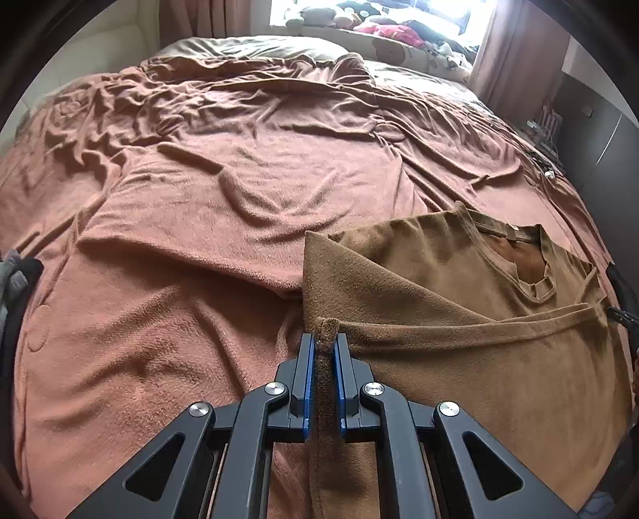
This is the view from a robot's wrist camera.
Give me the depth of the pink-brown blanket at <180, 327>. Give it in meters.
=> 0.144m
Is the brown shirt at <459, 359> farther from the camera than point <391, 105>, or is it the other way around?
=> point <391, 105>
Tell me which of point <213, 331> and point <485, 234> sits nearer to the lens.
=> point <213, 331>
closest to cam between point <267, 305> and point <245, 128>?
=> point <267, 305>
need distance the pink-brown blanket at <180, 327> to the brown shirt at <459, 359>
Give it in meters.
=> 0.189m
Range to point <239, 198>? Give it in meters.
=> 0.216m
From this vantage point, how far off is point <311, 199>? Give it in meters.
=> 0.234m
